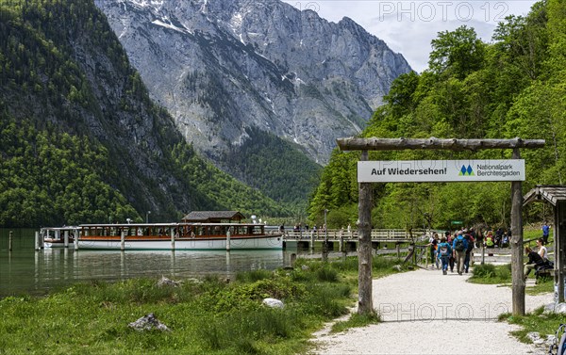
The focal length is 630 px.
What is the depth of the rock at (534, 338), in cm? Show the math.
Edge pixels: (527, 333), (544, 342)
True size ≈ 36.6 cm
Apparent size = √((544 - 527)² + (342 - 333)²) = 19 px
Depth = focal length · true size / apparent size = 630 · 36.6 / 19 = 1213.6 cm
